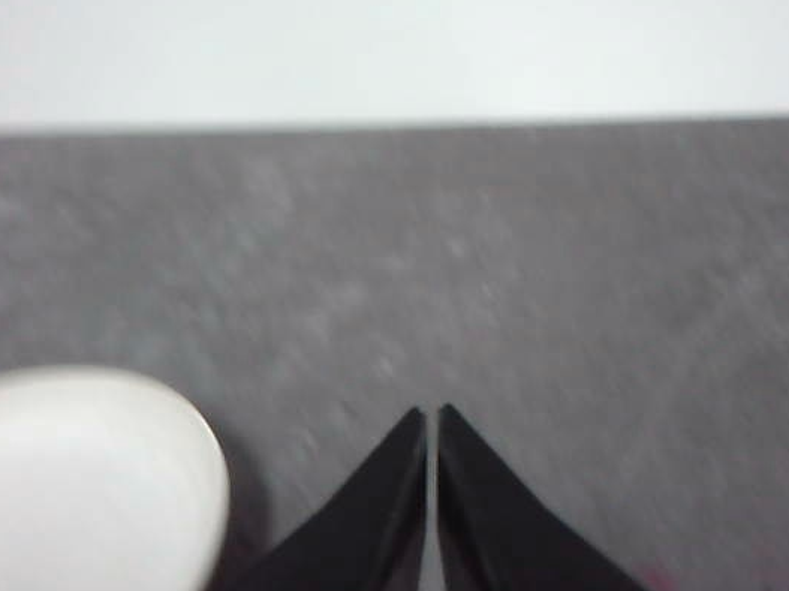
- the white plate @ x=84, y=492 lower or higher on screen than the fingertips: Lower.
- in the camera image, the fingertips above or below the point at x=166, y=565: Above.
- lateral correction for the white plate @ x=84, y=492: Left.
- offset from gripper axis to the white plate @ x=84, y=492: Left by 15.2 cm and down by 12.9 cm.
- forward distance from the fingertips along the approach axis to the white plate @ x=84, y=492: 13.9 cm.
